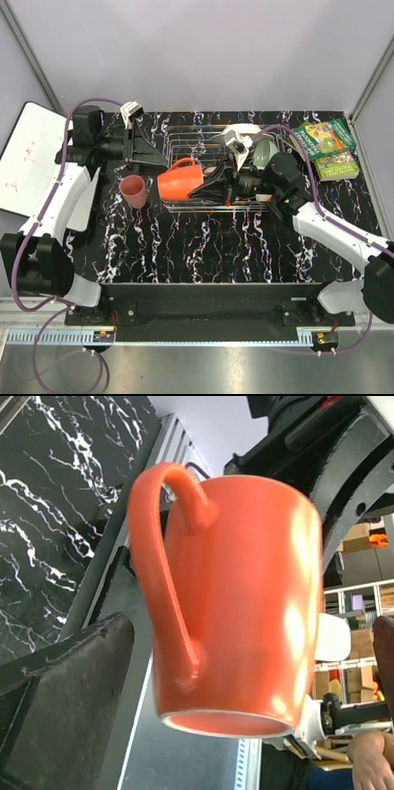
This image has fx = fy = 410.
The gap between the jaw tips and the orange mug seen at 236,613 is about 1 centimeter.
